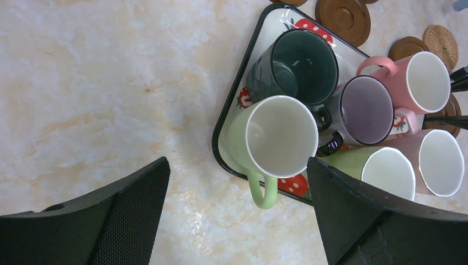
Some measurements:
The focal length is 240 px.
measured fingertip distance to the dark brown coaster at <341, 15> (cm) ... 38.1
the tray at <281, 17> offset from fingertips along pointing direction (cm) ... 29.4
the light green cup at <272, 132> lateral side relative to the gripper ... right
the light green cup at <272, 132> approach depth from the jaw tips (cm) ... 11.6
